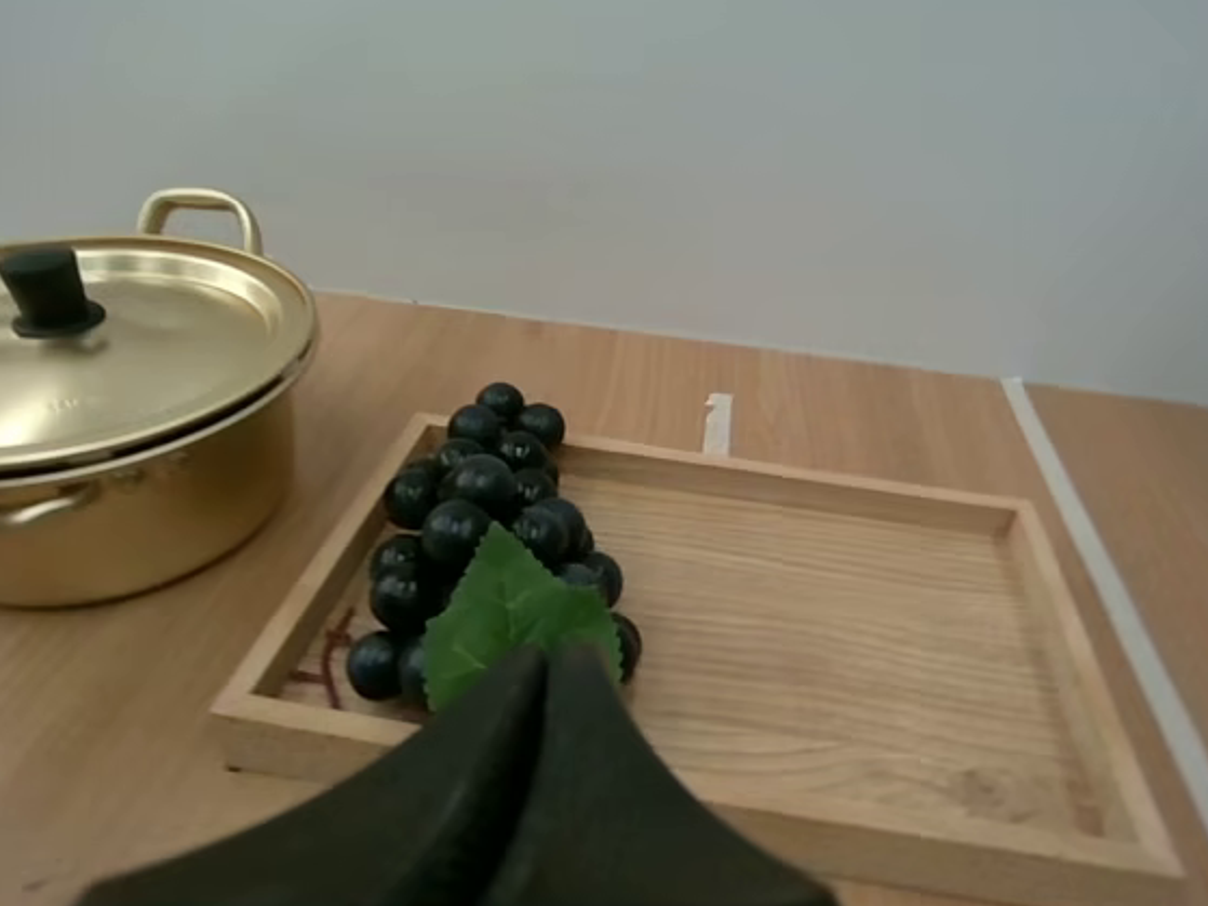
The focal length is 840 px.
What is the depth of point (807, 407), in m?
0.44
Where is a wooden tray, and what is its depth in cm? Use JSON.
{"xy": [861, 641], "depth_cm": 29.2}
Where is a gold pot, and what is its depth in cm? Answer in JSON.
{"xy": [102, 427], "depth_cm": 25.4}
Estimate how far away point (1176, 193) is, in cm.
41.3
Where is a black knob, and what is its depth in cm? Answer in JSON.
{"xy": [46, 288], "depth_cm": 27.6}
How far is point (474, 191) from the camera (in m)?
0.46
